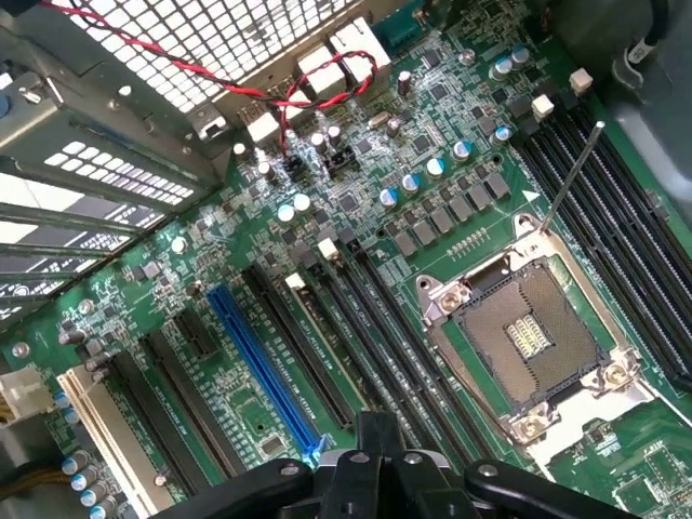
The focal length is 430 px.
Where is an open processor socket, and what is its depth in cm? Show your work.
Location: (526, 330)
Edge pixels: (487, 369), (600, 296)
Size in pixels = sqrt((600 - 487)^2 + (369 - 296)^2) = 135 px
Real size: about 6.4 cm
Depth = focal length * real size / size in pixels = 430 * 6.4 / 135 = 20.4 cm
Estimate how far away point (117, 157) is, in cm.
14.0
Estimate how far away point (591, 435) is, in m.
0.20
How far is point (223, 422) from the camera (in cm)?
21.3
